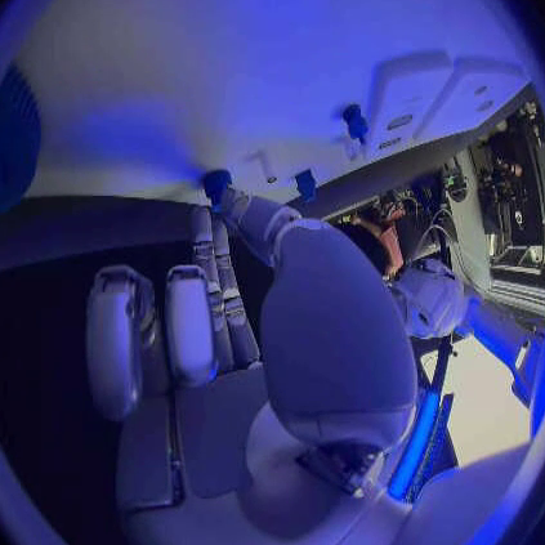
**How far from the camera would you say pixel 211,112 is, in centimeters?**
6.6cm.

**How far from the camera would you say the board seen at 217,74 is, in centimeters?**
4.8cm.

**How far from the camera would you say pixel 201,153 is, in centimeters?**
9.1cm.

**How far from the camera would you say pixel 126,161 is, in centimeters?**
6.4cm.

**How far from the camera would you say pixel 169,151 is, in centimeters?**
7.6cm.

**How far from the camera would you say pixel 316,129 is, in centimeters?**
10.7cm.

